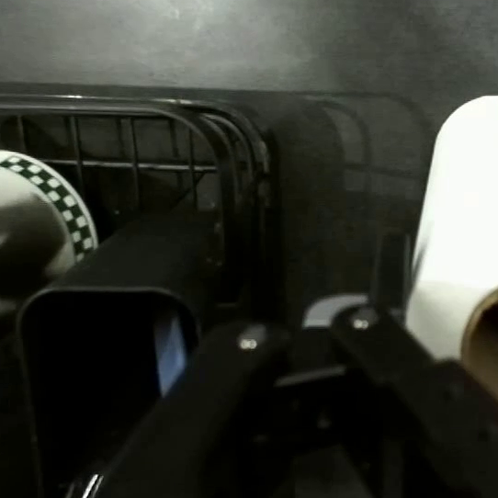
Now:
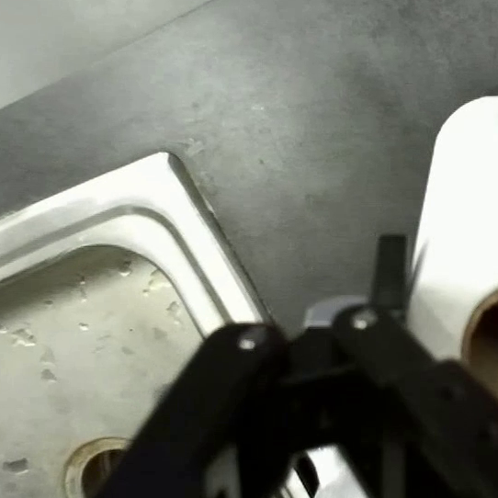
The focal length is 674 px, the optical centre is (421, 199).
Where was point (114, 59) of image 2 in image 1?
out of view
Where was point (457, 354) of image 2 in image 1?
moved
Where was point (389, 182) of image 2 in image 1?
out of view
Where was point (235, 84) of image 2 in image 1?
out of view
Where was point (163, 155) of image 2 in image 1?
out of view
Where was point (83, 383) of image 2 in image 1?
out of view
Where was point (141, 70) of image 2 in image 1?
out of view
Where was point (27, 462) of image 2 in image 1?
out of view
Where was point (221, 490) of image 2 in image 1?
on the gripper
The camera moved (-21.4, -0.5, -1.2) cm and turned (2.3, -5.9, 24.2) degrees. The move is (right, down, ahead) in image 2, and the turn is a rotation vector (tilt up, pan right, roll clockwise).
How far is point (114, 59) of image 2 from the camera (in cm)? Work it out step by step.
Match in image 1: out of view, so can't triangulate
Depth ~ 37.9 cm
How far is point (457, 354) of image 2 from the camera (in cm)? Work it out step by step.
Match in image 1: it moved, so can't triangulate
Depth ~ 14.3 cm
